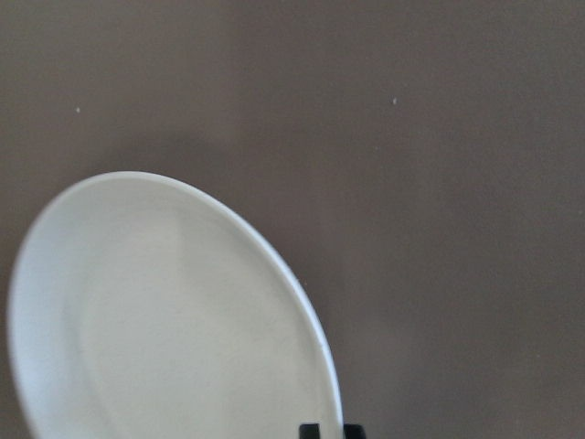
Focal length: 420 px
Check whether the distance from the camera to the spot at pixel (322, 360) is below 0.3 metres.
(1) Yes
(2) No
1

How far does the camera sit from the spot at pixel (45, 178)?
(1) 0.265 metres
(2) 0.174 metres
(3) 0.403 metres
1

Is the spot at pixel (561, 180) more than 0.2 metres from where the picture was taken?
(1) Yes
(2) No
2

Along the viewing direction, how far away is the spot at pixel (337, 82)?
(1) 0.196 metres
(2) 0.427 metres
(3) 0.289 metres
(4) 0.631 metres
1

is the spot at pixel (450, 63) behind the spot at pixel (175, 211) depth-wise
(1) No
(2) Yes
1

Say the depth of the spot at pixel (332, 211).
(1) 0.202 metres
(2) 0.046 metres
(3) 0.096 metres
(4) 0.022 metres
1

